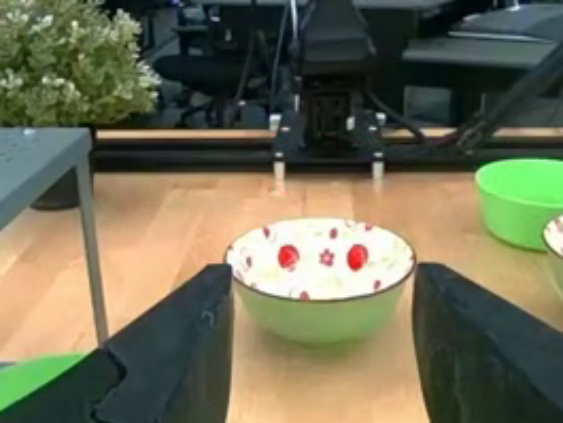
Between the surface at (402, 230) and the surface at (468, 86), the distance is 59.0 centimetres.
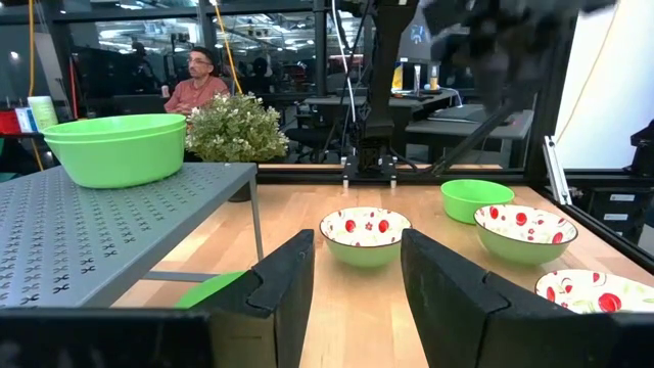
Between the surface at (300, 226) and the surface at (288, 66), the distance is 270.6 centimetres.
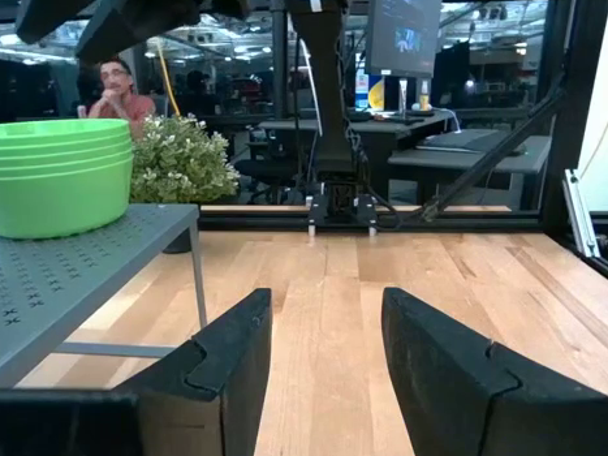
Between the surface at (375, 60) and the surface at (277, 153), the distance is 56.9 centimetres.
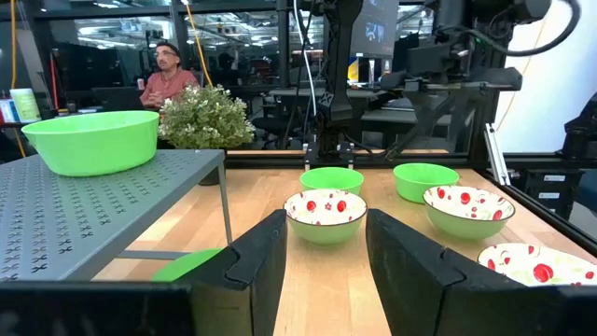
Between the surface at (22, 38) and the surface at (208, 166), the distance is 376.0 centimetres.
